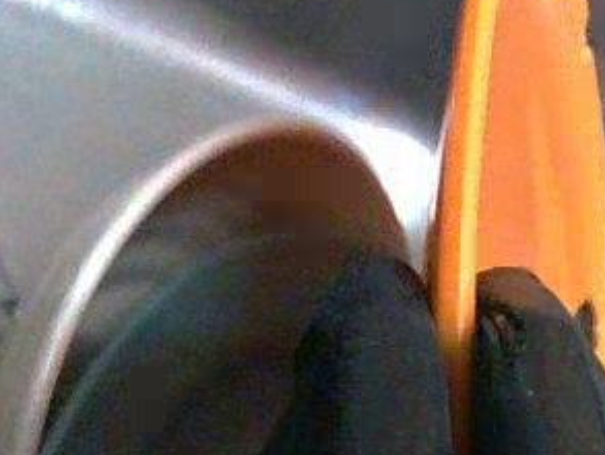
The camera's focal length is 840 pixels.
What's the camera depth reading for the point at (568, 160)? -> about 199 millimetres
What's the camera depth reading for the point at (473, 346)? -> about 80 millimetres
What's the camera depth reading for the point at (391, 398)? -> about 68 millimetres
